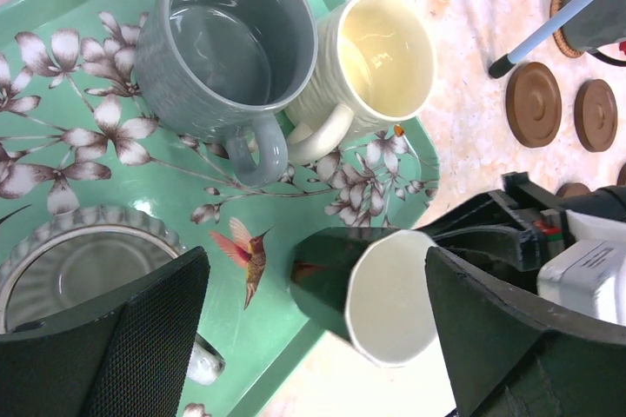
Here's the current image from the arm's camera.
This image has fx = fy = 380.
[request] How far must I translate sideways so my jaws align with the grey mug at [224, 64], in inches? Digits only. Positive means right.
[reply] -2.7
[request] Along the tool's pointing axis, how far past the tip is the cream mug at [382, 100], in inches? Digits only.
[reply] 8.0
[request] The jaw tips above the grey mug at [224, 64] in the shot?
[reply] no
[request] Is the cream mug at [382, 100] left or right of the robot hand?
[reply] right
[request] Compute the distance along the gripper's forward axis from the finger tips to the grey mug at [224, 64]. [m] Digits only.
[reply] 0.183
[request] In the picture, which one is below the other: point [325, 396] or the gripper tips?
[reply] point [325, 396]
